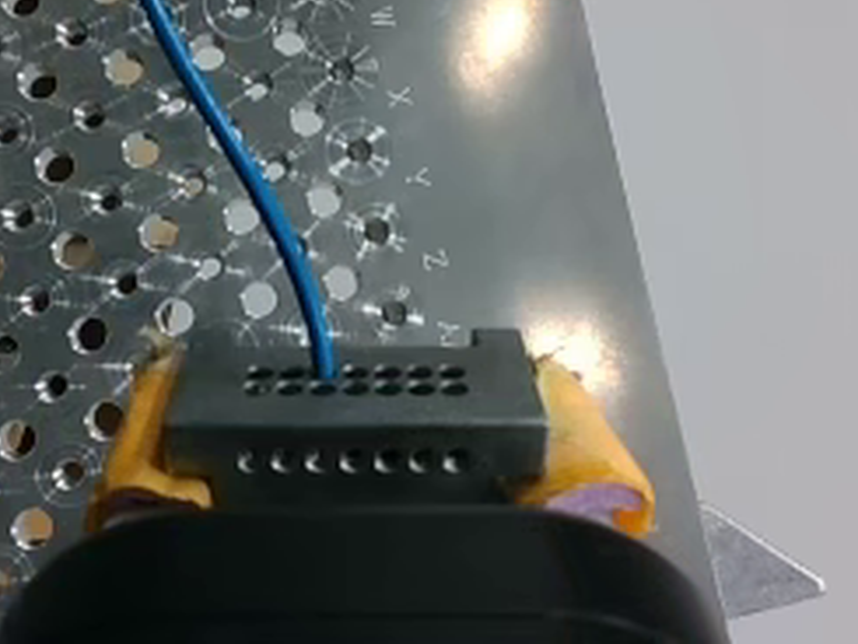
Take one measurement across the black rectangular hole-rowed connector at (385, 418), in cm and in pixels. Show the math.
Physical size ≈ 3.9 cm
Edges: (165, 424), (543, 414)
Size in pixels = √((543 - 165)² + (424 - 414)²) = 378 px
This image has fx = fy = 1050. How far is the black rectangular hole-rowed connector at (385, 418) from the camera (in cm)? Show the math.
Distance from the camera = focal length · physical size / size in pixels = 1050 · 3.9 / 378 = 10.8 cm
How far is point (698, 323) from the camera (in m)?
0.268
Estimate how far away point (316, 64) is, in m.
0.252
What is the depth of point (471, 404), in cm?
11.0
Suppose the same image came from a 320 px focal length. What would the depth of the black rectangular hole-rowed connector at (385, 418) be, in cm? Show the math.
Distance from the camera = focal length · physical size / size in pixels = 320 · 3.9 / 378 = 3.3 cm
